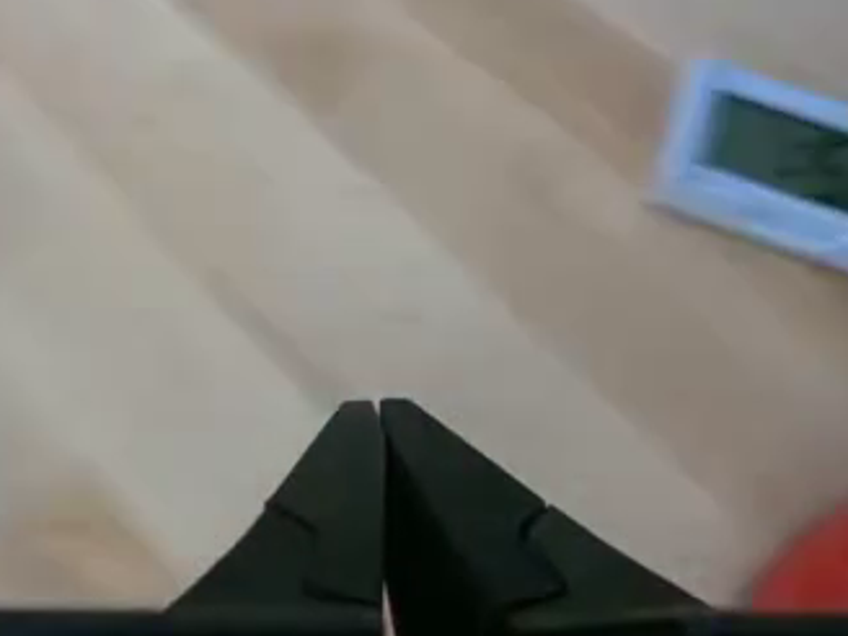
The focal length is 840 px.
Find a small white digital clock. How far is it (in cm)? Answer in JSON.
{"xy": [795, 169], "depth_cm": 18.3}
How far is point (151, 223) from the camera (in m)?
0.191
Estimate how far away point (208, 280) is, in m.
0.186
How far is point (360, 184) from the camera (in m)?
0.195
